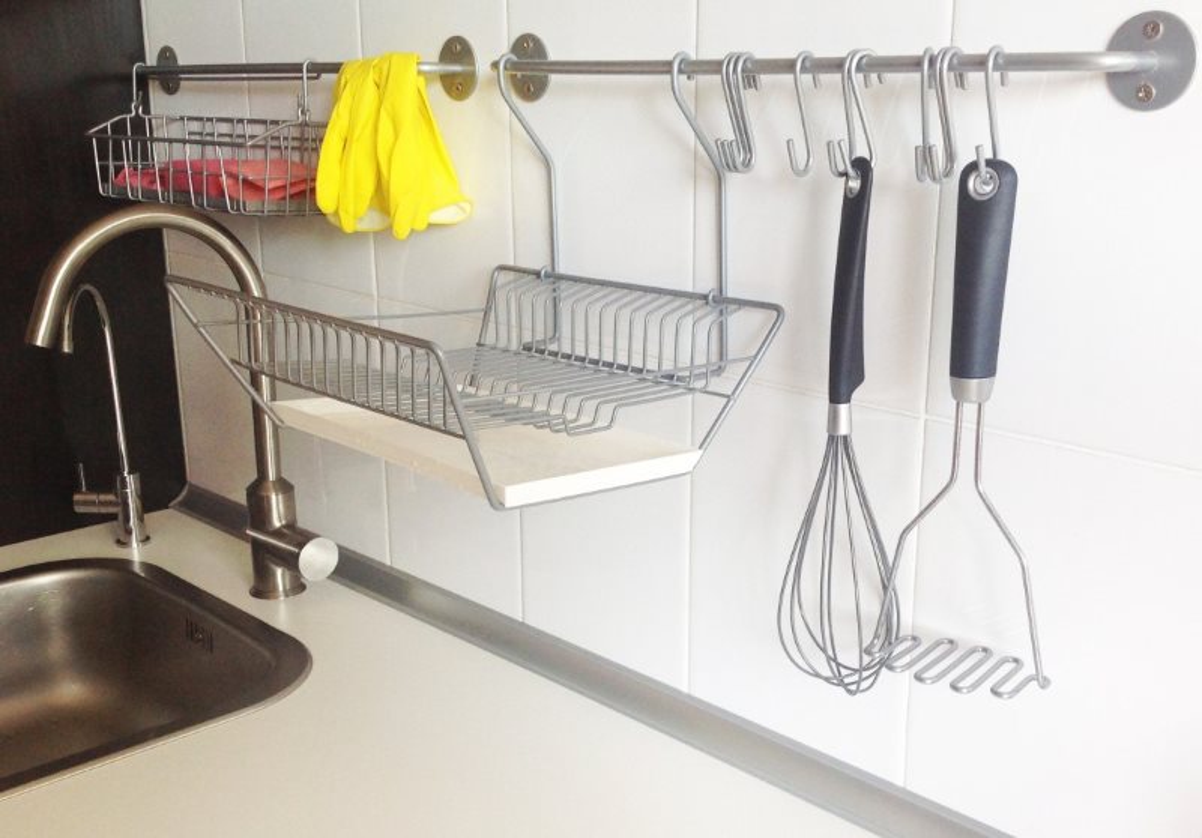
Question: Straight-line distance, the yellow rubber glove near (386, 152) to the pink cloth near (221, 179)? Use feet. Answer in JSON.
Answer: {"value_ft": 0.6}

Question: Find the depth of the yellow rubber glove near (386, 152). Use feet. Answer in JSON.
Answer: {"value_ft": 4.7}

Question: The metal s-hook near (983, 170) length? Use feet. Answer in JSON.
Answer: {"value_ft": 0.3}

